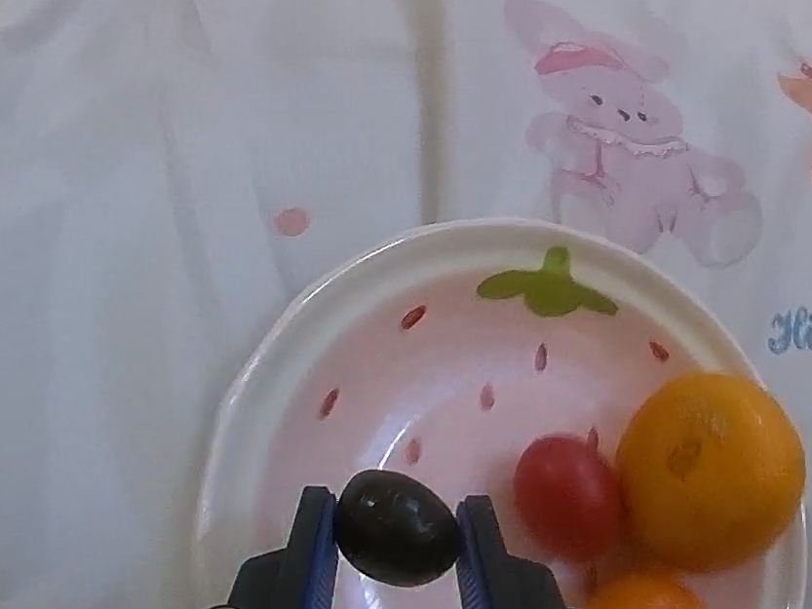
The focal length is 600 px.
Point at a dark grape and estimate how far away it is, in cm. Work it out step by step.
Location: (398, 529)
Edge pixels: (369, 578), (423, 484)
Apparent size = √((423 − 369)² + (578 − 484)²) = 108 px
True size ≈ 2.1 cm
Distance = focal length × true size / apparent size = 600 × 2.1 / 108 = 11.7 cm
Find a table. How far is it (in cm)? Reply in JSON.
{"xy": [98, 173], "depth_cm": 17.7}
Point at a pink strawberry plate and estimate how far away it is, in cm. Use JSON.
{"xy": [293, 359], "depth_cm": 16.3}
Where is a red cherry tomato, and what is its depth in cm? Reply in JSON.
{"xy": [568, 500], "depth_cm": 16.1}
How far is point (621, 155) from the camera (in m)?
0.231
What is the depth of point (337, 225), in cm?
19.4
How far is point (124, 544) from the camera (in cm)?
14.3
